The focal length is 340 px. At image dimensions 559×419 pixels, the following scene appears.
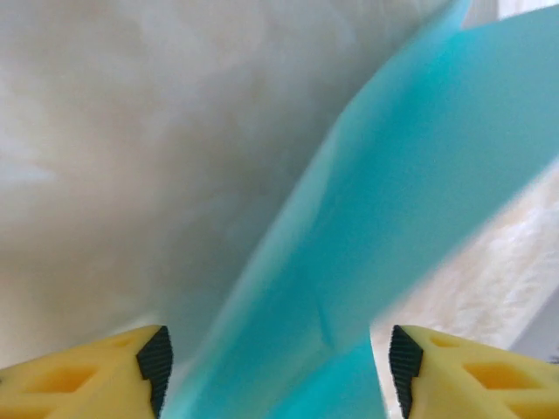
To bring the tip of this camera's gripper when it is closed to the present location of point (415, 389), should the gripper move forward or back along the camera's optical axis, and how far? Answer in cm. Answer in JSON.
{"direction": "back", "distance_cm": 1.7}

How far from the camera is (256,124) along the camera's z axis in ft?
0.320

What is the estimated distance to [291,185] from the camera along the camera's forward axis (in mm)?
115

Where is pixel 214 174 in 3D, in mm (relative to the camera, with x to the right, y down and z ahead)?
(-18, -11, 96)

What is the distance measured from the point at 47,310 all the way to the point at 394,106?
0.414 feet

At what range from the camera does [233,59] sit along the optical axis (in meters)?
0.086

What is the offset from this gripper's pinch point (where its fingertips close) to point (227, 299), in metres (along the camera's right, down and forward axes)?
(-0.019, -0.005, 0.027)

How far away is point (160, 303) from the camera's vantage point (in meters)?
0.104

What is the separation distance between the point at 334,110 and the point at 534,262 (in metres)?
0.366

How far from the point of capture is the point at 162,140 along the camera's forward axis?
3.31 inches

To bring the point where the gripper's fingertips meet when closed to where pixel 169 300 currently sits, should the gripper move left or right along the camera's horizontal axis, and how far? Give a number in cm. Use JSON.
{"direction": "left", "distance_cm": 3.4}

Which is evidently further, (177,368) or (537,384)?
(177,368)

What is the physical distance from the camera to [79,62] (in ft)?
0.224

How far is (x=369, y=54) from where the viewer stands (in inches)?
4.36

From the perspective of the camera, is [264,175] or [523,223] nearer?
[264,175]

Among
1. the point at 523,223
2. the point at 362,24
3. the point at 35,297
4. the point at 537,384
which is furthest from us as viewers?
the point at 523,223

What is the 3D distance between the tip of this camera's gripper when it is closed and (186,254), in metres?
0.038

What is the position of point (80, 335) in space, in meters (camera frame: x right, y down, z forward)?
(-0.054, 0.034, 0.093)

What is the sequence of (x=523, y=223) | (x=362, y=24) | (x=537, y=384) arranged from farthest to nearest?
(x=523, y=223), (x=362, y=24), (x=537, y=384)

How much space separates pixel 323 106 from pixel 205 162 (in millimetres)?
42

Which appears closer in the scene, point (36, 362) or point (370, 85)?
point (36, 362)

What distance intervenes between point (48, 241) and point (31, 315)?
21mm

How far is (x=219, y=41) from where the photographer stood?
0.082 meters

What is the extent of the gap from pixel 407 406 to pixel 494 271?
10.21 inches

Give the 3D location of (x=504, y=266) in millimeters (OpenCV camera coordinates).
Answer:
(199, 47, 301)

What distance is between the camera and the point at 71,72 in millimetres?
68

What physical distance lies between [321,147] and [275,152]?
0.019 metres
